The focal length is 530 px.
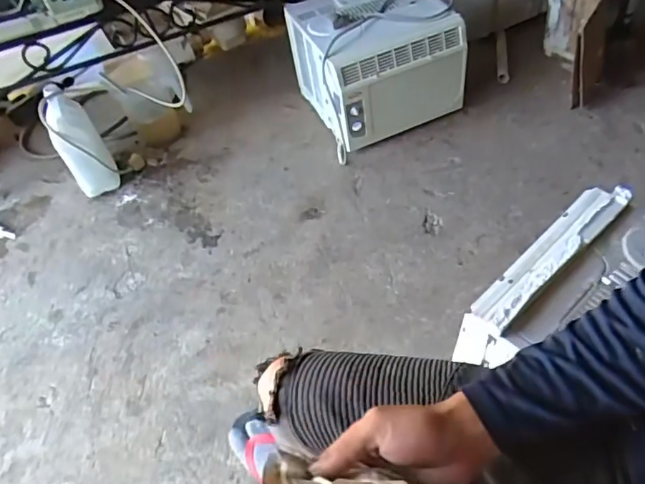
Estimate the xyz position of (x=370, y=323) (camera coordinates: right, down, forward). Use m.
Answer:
(0.112, 0.189, 1.224)

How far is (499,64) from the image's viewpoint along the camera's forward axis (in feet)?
5.440

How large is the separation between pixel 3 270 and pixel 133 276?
34.8 centimetres

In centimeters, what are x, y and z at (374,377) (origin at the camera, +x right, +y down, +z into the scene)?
(5.5, 14.2, 55.6)

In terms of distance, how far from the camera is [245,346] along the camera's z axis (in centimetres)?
124.1

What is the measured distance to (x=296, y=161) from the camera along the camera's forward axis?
1.560 m

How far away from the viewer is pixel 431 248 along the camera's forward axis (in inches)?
52.10

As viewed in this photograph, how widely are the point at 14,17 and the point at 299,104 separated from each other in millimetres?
782

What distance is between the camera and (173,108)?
152.2 centimetres

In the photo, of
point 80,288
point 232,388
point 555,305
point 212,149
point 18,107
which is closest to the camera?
point 555,305

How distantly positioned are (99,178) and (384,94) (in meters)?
0.836

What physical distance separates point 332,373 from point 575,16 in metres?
1.478

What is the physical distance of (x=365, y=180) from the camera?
1461mm

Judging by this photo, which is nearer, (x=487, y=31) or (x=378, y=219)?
(x=378, y=219)

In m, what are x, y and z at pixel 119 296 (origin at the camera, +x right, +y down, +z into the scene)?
(-0.499, 0.133, 1.359)

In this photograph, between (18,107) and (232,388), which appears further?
(18,107)

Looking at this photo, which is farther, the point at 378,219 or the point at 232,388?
the point at 378,219

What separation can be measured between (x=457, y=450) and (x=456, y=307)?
0.795m

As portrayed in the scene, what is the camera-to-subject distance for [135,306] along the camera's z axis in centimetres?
133.6

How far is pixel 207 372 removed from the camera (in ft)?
3.940

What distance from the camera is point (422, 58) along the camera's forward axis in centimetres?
140.6

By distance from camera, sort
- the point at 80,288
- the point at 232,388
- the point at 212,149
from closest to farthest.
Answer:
the point at 232,388, the point at 80,288, the point at 212,149

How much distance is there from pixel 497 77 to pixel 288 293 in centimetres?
98.3
